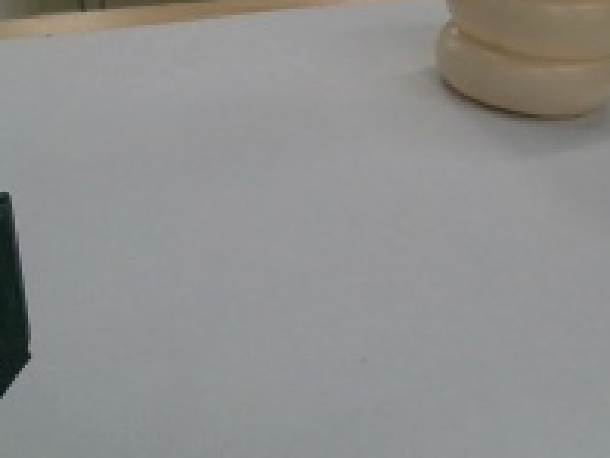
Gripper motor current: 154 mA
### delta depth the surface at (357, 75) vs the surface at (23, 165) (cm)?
11.3 centimeters

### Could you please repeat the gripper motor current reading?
It is 154 mA.

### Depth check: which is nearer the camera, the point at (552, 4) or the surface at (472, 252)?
The surface at (472, 252)

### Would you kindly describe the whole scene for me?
The view is mostly a plain, light grey surface with a tan strip along its far edge. A glossy cream-coloured object with rounded, stacked ridges is partly visible at the top right. A dark piece, possibly part of the gripper, pokes in at the left edge.

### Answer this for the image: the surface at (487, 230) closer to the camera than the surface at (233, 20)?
Yep

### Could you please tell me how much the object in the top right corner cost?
I'm sorry, but I can't tell its price from a photo.

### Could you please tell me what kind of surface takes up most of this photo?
A plain, pale grey flat surface.

